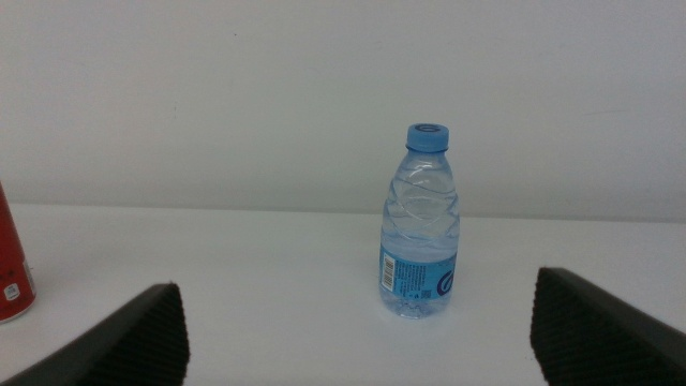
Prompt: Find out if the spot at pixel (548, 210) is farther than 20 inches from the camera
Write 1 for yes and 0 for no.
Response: 1

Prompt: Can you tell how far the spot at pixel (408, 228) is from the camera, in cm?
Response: Around 37.2 centimetres.

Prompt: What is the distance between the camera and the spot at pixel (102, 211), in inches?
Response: 23.9 inches from the camera.

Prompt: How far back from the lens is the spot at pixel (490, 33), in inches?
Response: Roughly 22.4 inches.

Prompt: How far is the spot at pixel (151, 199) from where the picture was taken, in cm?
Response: Close to 67.6 centimetres.

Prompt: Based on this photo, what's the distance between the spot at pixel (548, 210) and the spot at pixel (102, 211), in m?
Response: Close to 0.584 metres.

